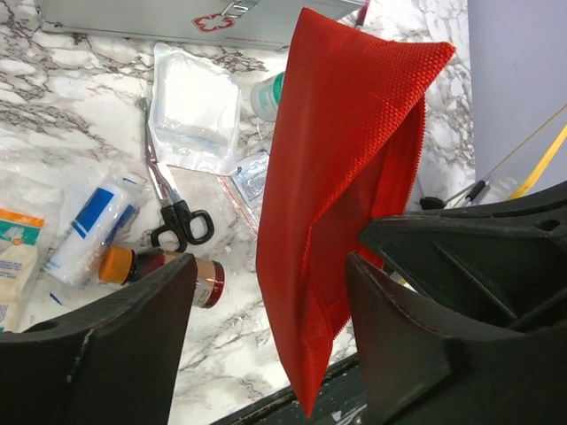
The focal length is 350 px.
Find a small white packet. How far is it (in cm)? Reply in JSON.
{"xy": [196, 102], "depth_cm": 34.4}
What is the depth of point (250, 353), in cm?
38.6
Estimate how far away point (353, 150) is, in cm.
11.5
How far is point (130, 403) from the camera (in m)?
0.085
